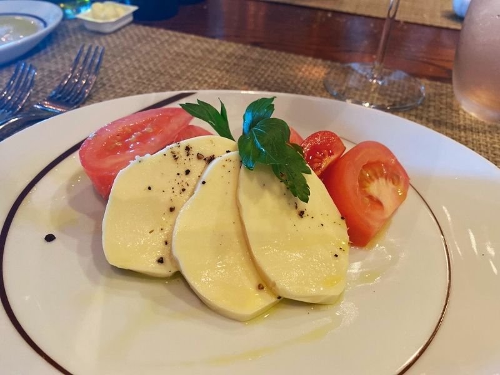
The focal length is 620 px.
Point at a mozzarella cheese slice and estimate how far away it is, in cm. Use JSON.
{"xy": [219, 245], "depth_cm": 25.3}
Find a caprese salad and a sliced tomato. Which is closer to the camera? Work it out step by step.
Caprese salad: at (239, 202), depth ≈ 25.6 cm
Sliced tomato: at (128, 143), depth ≈ 28.8 cm
Comparison: 25.6 < 28.8
Closer to the camera: caprese salad
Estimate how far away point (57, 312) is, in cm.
23.7
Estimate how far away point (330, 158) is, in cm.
28.4
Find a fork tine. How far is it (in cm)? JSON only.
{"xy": [89, 80], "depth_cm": 38.1}
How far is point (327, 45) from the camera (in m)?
0.468
